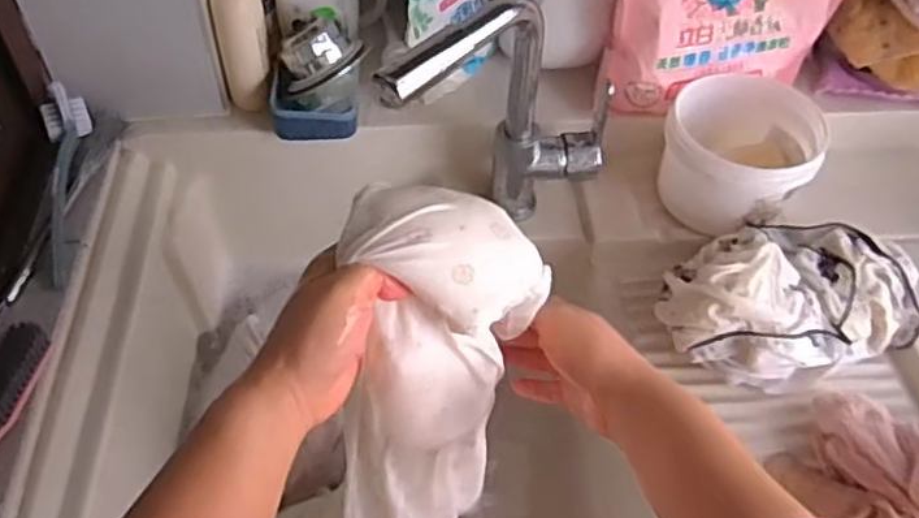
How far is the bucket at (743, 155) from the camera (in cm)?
70.6
